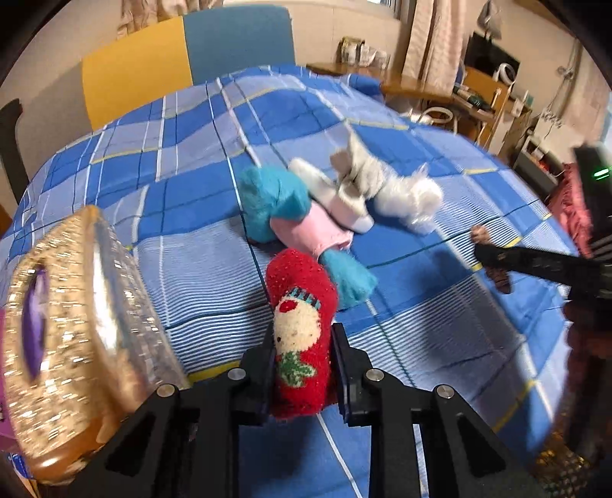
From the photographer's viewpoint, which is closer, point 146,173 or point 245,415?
point 245,415

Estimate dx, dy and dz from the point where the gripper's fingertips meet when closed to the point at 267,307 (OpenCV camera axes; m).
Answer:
(-0.030, -0.002, 0.058)

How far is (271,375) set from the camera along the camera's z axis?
0.080 m

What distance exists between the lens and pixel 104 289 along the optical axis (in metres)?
0.087

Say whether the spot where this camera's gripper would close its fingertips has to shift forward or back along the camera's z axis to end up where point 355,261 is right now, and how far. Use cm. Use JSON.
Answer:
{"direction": "forward", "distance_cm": 5.4}

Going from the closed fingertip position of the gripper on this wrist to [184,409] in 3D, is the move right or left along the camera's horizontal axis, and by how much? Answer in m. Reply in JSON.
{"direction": "left", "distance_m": 0.038}

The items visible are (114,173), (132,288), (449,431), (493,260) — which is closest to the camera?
(449,431)

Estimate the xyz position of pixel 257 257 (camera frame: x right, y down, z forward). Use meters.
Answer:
(-0.042, -0.009, 0.215)

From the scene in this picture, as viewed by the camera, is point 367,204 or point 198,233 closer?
point 198,233

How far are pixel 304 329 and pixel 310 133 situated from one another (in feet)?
1.193

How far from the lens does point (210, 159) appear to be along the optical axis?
0.345m

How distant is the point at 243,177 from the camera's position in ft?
0.610

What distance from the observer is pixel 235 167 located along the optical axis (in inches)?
11.75

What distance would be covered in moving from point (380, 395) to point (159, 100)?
2.642ft

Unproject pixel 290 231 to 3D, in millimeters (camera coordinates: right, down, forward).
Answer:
(-10, -28, 182)

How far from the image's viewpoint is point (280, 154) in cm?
31.9

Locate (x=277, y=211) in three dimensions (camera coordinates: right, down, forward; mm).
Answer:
(-21, -44, 181)

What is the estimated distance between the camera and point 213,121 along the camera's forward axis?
1.269 feet

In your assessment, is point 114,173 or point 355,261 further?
point 114,173

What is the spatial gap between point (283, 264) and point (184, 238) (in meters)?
0.147

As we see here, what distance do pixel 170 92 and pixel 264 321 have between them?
30.78 inches

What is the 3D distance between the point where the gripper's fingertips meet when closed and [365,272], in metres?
0.081

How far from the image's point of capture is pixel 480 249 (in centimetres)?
17.0

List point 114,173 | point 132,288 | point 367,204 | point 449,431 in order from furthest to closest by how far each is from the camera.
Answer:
point 114,173
point 367,204
point 132,288
point 449,431

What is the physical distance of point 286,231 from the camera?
0.186m

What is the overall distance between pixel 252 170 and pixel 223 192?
0.103 m

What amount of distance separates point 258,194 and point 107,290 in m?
0.135
